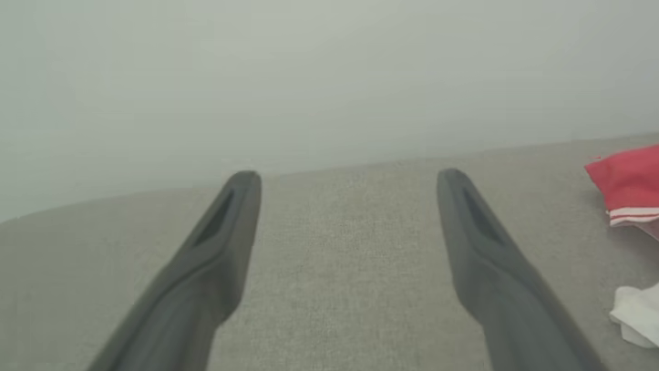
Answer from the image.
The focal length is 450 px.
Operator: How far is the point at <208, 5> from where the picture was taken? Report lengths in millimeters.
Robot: 560 mm
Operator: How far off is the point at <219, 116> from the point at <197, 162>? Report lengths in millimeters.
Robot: 82 mm
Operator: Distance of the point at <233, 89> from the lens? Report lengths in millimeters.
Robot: 616 mm
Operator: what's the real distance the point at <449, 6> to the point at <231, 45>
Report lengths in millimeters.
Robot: 290 mm
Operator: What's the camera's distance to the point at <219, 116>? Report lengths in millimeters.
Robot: 633 mm
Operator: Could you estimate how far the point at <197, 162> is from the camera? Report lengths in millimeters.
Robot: 669 mm
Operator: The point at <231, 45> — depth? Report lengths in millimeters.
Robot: 585 mm
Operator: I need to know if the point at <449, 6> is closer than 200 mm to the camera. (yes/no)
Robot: no
